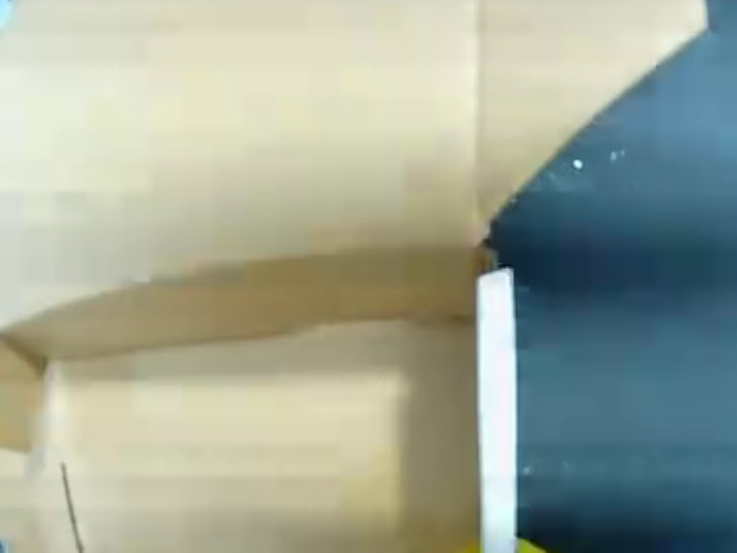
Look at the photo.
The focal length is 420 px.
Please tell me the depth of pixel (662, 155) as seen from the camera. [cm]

10.2 cm

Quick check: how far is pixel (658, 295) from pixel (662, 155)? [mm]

47 mm

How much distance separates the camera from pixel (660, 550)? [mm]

73 mm

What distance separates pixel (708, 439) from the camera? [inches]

3.1 in

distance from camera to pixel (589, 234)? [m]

0.102 m

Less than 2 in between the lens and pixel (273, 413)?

No

